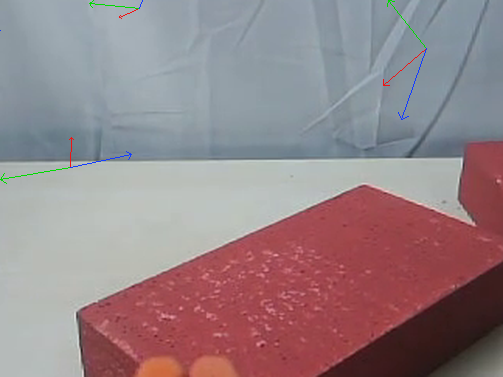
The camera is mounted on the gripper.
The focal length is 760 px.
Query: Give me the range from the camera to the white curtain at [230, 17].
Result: Approx. 69.2 centimetres.
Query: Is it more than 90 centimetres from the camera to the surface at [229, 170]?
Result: No.
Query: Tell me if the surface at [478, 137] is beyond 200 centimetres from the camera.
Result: No.
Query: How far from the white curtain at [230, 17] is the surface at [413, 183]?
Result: Approx. 21.7 centimetres.
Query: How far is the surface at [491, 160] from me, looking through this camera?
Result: Approx. 58.7 centimetres.
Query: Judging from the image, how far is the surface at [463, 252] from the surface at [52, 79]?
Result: Approx. 42.1 centimetres.
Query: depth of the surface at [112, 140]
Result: Approx. 73.6 centimetres.
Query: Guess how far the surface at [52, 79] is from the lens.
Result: Approx. 70.9 centimetres.
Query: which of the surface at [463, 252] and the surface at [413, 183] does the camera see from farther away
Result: The surface at [413, 183].
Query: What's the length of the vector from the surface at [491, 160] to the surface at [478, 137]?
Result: Approx. 16.9 centimetres.
